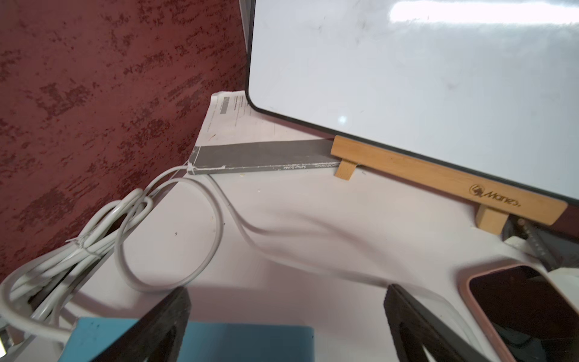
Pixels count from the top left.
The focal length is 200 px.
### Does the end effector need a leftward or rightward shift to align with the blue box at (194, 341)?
Confirmed: left.

